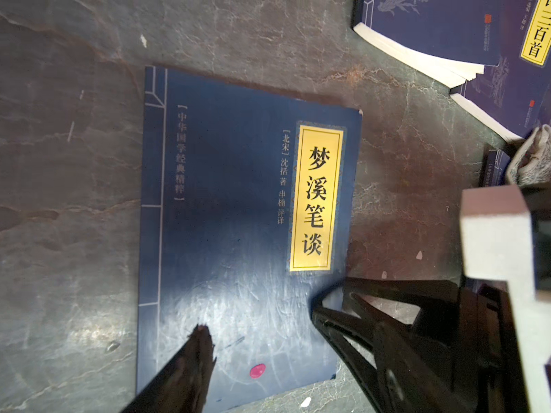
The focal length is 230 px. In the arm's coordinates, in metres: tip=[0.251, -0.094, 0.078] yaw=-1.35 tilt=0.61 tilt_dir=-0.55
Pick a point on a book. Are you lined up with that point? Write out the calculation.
Book: pixel (249, 157)
Where the gripper would land, going straight down: (250, 282)
Gap right in the picture: about 0.000 m
Gap up in the picture: about 0.076 m
Picture right, in the arm's axes = (cos(yaw), sin(yaw)) = (cos(-1.35), sin(-1.35)) = (0.219, -0.976)
Picture up, in the arm's axes = (-sin(yaw), cos(yaw)) = (0.976, 0.219)
Move = gap right * picture right + gap up * picture up = 0.000 * (0.219, -0.976) + 0.076 * (0.976, 0.219) = (0.074, 0.017) m
New position = tip + move = (0.251, -0.094) + (0.074, 0.017) = (0.325, -0.077) m
Distance to move = sqrt(0.074^2 + 0.017^2) = 0.076 m
Lined up (within 0.02 m)? 0.076 >= 0.02, so no
